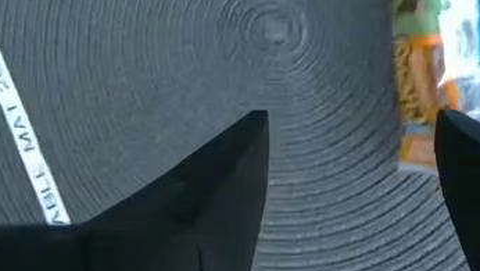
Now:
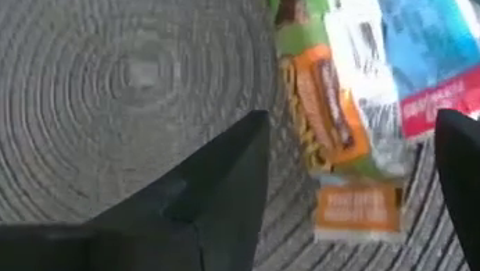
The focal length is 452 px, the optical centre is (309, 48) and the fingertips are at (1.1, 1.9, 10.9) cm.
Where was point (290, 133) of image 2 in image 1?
[390, 91]
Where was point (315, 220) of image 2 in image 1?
[399, 156]
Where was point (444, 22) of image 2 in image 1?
out of view
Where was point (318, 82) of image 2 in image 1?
[428, 60]
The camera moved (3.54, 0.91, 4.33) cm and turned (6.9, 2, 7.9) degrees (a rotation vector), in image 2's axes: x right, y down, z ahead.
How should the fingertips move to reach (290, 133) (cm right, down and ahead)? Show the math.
Same point in image 1: (390, 91)
Lens distortion: small
With the camera's turn undone = (390, 91) rotated by (-6.9, -2, -7.9) degrees = (384, 136)
Shift in x = 384 - 290 = 94 px
Pixels from centre = 384 - 309 = 75 px
Depth = (focal length * move right - pixels from centre * move ahead) / shift = (452 * 3.54 - 75 * 4.33) / 94 = (1600.08 - 324.75) / 94 = 1275.33 / 94 = 13.6 cm
Right of the camera = (x - centre x) * depth / focal length = (290 - 309) * 13.6 / 452 = -0.6 cm
Down from the camera = (y - centre y) * depth / focal length = (133 - 48) * 13.6 / 452 = 2.6 cm
Offset = (right, down, depth) - fingertips = (-0.6, 2.6, 13.6) - (1.1, 1.9, 10.9) = (-1.7, 0.7, 2.7) cm
Between the fingers? no
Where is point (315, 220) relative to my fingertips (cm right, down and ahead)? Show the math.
Same point in image 1: (399, 156)
Lens distortion: small
With the camera's turn undone = (399, 156) rotated by (-6.9, -2, -7.9) degrees = (404, 201)
Shift in x = 404 - 315 = 89 px
Pixels from centre = 404 - 309 = 95 px
Depth = (focal length * move right - pixels from centre * move ahead) / shift = (452 * 3.54 - 95 * 4.33) / 89 = (1600.08 - 411.35) / 89 = 1188.73 / 89 = 13.4 cm
Right of the camera = (x - centre x) * depth / focal length = (315 - 309) * 13.4 / 452 = 0.2 cm
Down from the camera = (y - centre y) * depth / focal length = (220 - 48) * 13.4 / 452 = 5.1 cm
Offset = (right, down, depth) - fingertips = (0.2, 5.1, 13.4) - (1.1, 1.9, 10.9) = (-0.9, 3.2, 2.5) cm
Between the fingers? no
